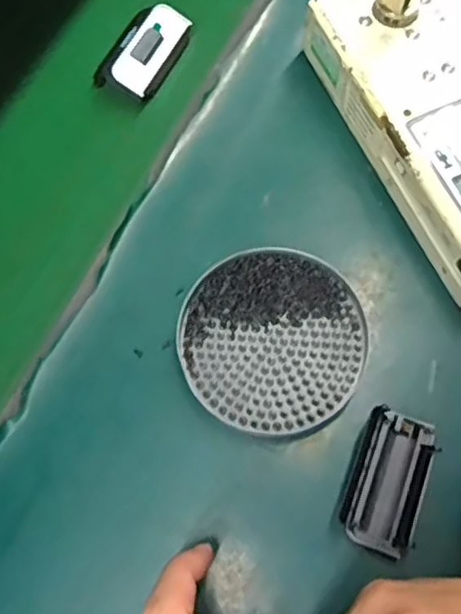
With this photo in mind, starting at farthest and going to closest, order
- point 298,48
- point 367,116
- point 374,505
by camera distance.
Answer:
1. point 298,48
2. point 367,116
3. point 374,505

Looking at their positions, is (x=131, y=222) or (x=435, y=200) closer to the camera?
(x=435, y=200)

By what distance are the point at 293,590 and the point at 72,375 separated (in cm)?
17.9

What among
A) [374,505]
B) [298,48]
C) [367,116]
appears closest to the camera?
[374,505]

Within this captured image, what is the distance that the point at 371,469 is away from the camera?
37.7 centimetres

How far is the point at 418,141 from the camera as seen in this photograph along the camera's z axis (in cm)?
39.5

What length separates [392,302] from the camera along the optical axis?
41.5 cm

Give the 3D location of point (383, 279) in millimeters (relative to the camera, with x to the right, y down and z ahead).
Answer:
(100, -18, 419)

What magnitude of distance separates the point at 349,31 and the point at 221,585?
1.160ft

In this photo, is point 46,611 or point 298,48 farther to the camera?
point 298,48

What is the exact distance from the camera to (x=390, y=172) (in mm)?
426

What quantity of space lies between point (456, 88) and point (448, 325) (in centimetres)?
15.3

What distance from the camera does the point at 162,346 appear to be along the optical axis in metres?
0.415

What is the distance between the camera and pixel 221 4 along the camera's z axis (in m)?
0.493

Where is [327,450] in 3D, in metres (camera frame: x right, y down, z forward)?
(0.057, 0.084, 0.385)

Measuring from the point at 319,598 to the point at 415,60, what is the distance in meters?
0.333

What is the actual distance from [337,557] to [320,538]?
0.014m

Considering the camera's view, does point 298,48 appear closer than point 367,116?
No

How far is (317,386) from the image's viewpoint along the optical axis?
1.284 feet

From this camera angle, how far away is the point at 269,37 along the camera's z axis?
476mm

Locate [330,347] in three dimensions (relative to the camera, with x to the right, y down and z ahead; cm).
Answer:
(6.2, 2.5, 39.8)

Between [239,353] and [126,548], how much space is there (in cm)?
12.9

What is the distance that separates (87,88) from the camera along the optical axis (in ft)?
1.581
